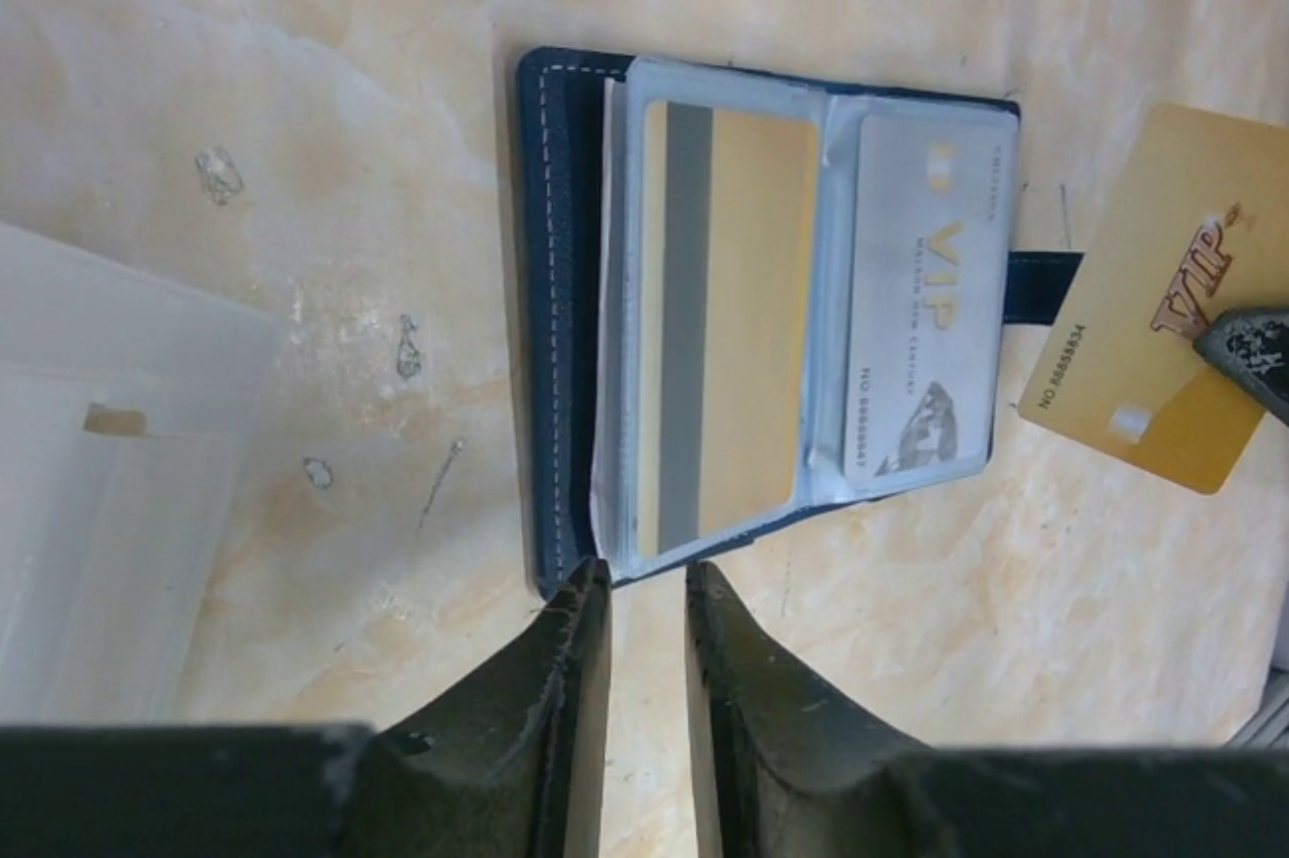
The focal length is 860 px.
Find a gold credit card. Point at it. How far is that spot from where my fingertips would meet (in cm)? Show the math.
Where the fingertips would meet: at (647, 582), depth ≈ 14.9 cm
Gold credit card: at (1210, 296), depth ≈ 20.6 cm
Forward = object depth − fingertip depth = 20.6 − 14.9 = 5.7 cm
Right of the fingertips ≈ 13.7 cm
Down from the fingertips ≈ -6.2 cm
Distance = √(forward² + right² + down²) = √(5.7² + 13.7² + (-6.2)²) = 16.1 cm
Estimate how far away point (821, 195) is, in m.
0.187
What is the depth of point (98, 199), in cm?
11.4
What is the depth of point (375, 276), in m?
0.139
